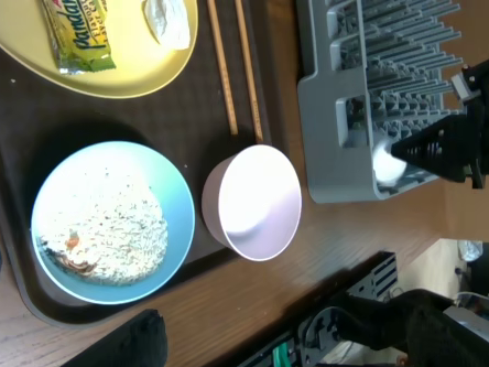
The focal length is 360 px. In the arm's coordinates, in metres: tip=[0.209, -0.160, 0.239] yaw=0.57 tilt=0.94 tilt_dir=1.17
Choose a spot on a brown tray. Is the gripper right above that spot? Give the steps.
Brown tray: at (32, 120)
Going straight down, the gripper lands at: (38, 250)
Offset right in the image ≈ 0.001 m
Offset up in the image ≈ 0.092 m
Image right, in the arm's axes = (cos(yaw), sin(yaw)) = (cos(0.57), sin(0.57)) = (0.842, 0.540)
Image up, in the arm's axes = (-sin(yaw), cos(yaw)) = (-0.540, 0.842)
Move = offset right × image right + offset up × image up = 0.001 × (0.842, 0.540) + 0.092 × (-0.540, 0.842) = (-0.049, 0.078) m
Goal = tip + move = (0.209, -0.160) + (-0.049, 0.078) = (0.160, -0.082) m
Length of the move = √((-0.049)² + 0.078²) = 0.092 m
Lined up (within 0.02 m)? 0.092 ≥ 0.02, so no
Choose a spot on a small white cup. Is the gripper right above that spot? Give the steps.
Small white cup: at (252, 200)
Going straight down, the gripper lands at: (38, 250)
Offset right in the image ≈ 0.216 m
Offset up in the image ≈ 0.039 m
Image right, in the arm's axes = (cos(yaw), sin(yaw)) = (cos(0.57), sin(0.57)) = (0.842, 0.540)
Image up, in the arm's axes = (-sin(yaw), cos(yaw)) = (-0.540, 0.842)
Move = offset right × image right + offset up × image up = 0.216 × (0.842, 0.540) + 0.039 × (-0.540, 0.842) = (0.161, 0.149) m
Goal = tip + move = (0.209, -0.160) + (0.161, 0.149) = (0.370, -0.011) m
Length of the move = √(0.161² + 0.149²) = 0.219 m
Lined up (within 0.02 m)? 0.219 ≥ 0.02, so no
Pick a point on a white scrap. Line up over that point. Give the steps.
White scrap: at (172, 28)
Going straight down, the gripper lands at: (38, 250)
Offset right in the image ≈ 0.098 m
Offset up in the image ≈ 0.189 m
Image right, in the arm's axes = (cos(yaw), sin(yaw)) = (cos(0.57), sin(0.57)) = (0.842, 0.540)
Image up, in the arm's axes = (-sin(yaw), cos(yaw)) = (-0.540, 0.842)
Move = offset right × image right + offset up × image up = 0.098 × (0.842, 0.540) + 0.189 × (-0.540, 0.842) = (-0.020, 0.212) m
Goal = tip + move = (0.209, -0.160) + (-0.020, 0.212) = (0.189, 0.052) m
Length of the move = √((-0.020)² + 0.212²) = 0.213 m
Already lined up (within 0.02 m)? 0.213 ≥ 0.02, so no
